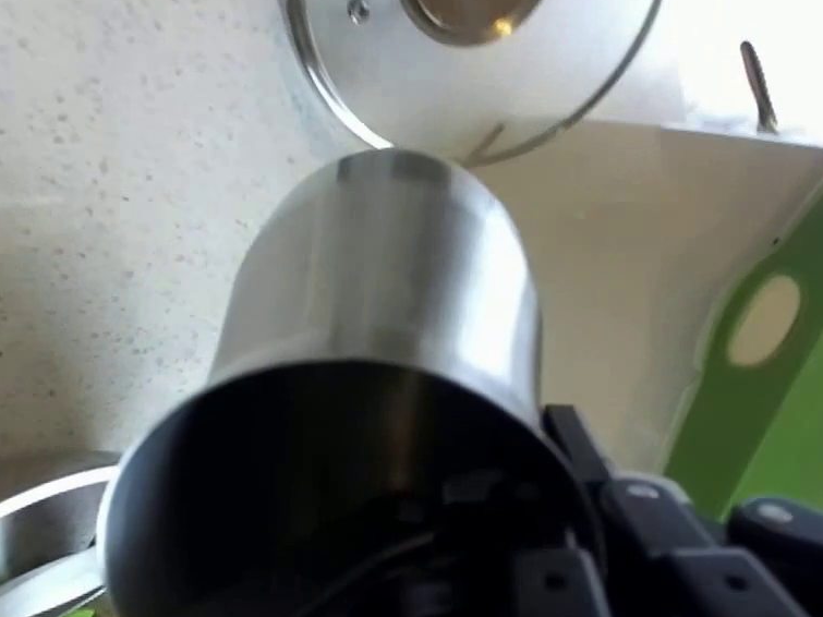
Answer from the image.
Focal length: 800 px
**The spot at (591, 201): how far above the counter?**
It's 0.085m up.

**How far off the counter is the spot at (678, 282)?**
Its height is 0.151m.

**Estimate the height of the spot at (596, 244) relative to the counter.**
It's 0.103m up.

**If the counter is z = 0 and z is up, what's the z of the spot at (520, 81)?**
It's 0.036m up.

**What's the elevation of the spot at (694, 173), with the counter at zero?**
It's 0.124m up.

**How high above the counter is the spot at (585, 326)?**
It's 0.121m up.

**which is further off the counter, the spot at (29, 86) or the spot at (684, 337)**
It's the spot at (684, 337).

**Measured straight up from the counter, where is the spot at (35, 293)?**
It's 0.000m up.

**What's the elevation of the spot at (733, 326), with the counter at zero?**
Its height is 0.185m.

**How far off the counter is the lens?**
The camera is at 0.261m.

